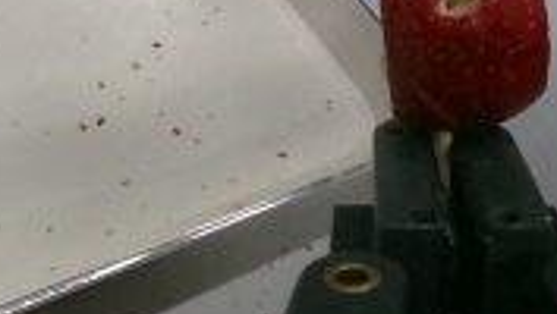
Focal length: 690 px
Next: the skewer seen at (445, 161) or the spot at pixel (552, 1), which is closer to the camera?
the skewer seen at (445, 161)
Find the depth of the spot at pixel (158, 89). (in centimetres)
18 cm
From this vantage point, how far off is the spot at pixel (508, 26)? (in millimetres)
78 mm
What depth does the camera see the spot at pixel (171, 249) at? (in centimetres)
14 cm
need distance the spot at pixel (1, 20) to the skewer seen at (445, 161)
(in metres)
0.13 m
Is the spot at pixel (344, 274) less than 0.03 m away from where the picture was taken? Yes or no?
no
